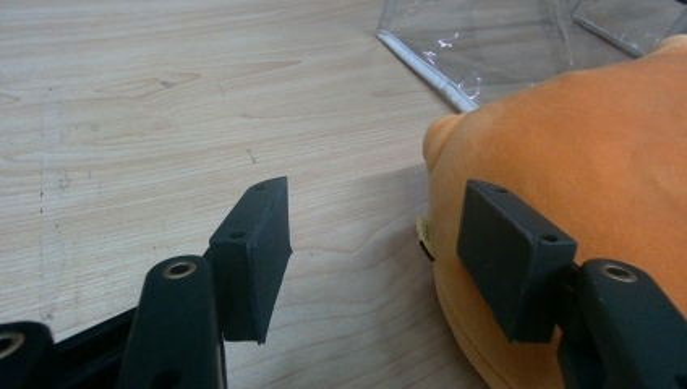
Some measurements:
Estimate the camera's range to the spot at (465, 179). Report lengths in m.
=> about 0.108 metres
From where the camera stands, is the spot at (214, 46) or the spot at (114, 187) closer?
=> the spot at (114, 187)
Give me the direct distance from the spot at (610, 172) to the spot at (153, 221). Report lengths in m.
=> about 0.176 metres
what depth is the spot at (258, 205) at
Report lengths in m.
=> about 0.088 metres
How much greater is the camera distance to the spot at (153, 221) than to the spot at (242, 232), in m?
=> about 0.087 metres
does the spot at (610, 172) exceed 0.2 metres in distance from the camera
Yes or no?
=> no
